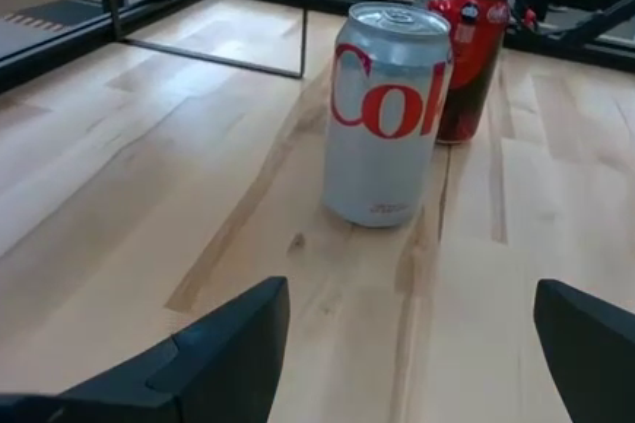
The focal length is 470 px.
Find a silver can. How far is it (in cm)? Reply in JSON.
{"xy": [386, 114], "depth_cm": 25.0}
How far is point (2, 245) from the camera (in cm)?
25.4
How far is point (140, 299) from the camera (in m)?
0.24
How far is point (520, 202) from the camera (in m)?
0.35
